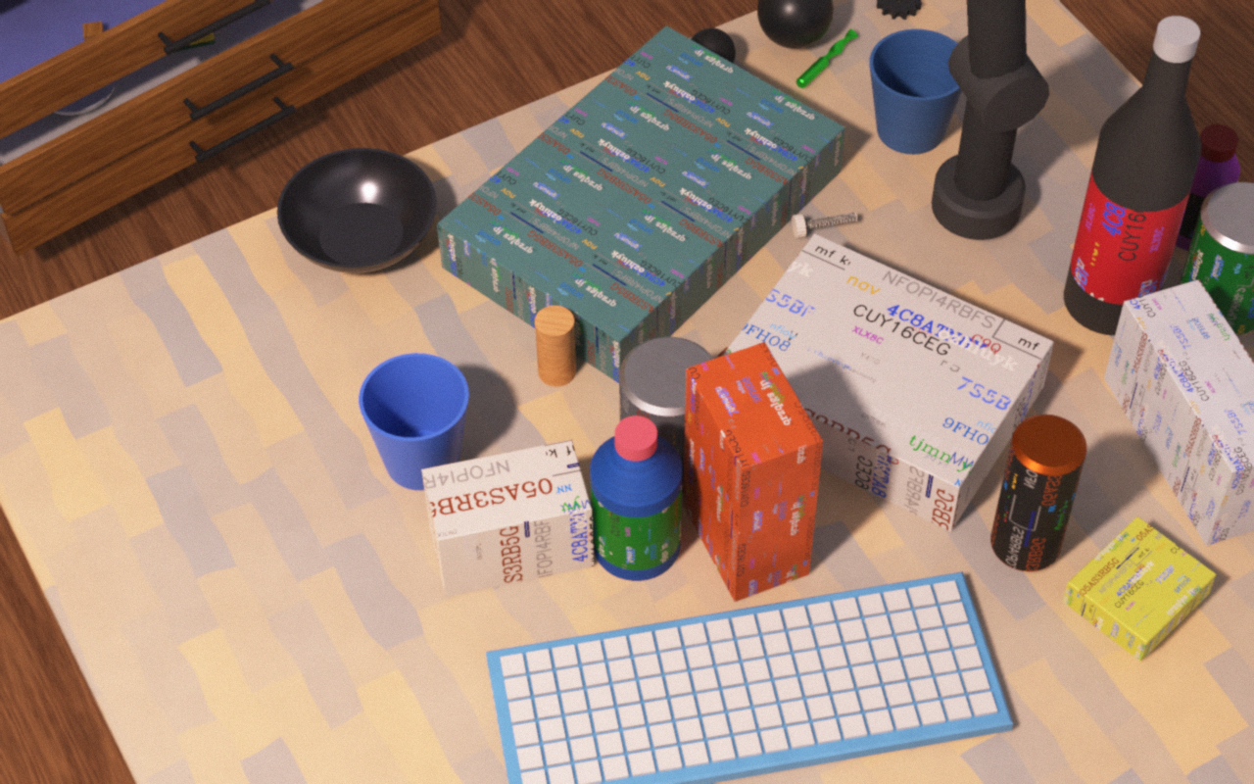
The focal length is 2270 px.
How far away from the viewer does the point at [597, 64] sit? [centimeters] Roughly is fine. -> 325cm
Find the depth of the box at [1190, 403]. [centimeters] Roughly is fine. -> 167cm
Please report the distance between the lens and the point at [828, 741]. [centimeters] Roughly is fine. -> 159cm
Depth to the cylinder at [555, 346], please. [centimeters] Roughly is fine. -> 176cm
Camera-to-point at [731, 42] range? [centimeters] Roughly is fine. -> 199cm
